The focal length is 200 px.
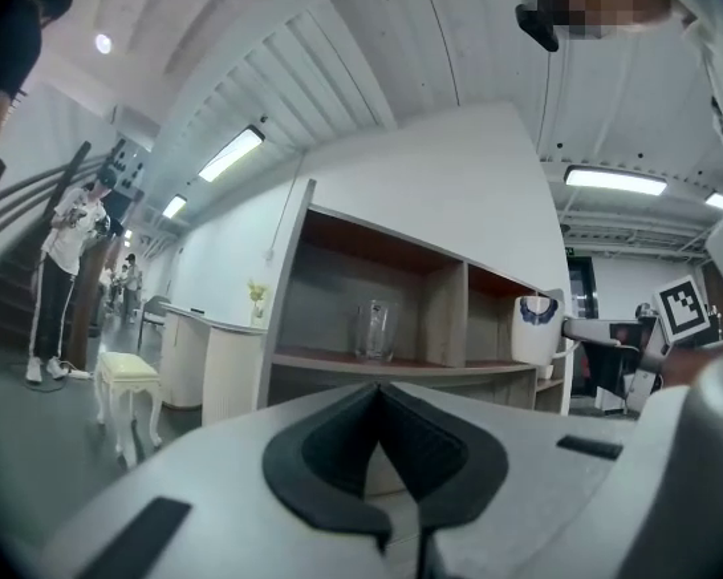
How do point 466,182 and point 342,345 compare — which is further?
point 466,182

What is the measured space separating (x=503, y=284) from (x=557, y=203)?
2.82m

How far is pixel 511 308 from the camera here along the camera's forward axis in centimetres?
51.4

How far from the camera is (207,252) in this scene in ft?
8.08

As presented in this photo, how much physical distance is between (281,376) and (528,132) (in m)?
2.39

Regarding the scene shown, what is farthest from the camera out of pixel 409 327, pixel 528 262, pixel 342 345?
pixel 528 262

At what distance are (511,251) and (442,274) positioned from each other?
2.157ft

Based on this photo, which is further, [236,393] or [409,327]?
[236,393]

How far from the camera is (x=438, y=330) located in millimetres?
393

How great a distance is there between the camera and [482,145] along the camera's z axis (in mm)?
982

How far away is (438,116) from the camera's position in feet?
3.98

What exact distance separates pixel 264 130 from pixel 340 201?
134.0 cm

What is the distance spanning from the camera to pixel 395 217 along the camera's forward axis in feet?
3.74

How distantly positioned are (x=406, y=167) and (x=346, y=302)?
120.5cm

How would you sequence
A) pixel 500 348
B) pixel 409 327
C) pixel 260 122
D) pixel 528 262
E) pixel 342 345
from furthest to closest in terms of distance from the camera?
pixel 260 122, pixel 528 262, pixel 500 348, pixel 409 327, pixel 342 345

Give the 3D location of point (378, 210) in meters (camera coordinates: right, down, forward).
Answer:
(0.105, -0.501, 1.216)

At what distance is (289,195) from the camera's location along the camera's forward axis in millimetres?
1767

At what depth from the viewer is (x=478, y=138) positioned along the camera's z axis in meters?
1.01

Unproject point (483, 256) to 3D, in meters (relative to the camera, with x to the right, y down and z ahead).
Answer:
(0.577, -0.155, 0.848)

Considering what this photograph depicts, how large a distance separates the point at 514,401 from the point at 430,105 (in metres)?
2.00

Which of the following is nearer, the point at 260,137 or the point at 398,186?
the point at 398,186

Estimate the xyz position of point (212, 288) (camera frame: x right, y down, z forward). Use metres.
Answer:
(-1.727, -0.005, 2.070)

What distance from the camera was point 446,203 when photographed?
1006 mm
